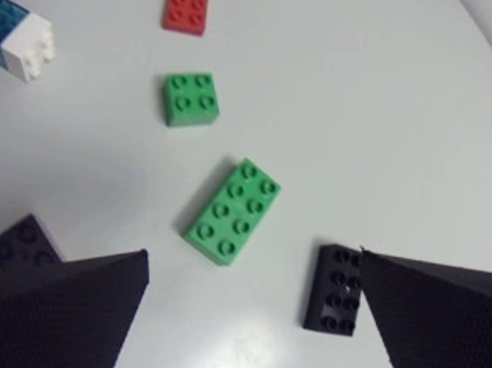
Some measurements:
> To stack the black brick at (332, 289) on top of the green six-stud brick at (234, 210), which way across the picture must the black brick at (332, 289) be moved, right or left?
left
> Which way should the wrist shift in the image, left or right, to go from hovering above the black brick at (332, 289) to hovering above the green six-stud brick at (234, 210)?
left
> If the photo is cropped starting at the upper edge, would the black brick at (332, 289) be removed before the green six-stud brick at (234, 210)?
no
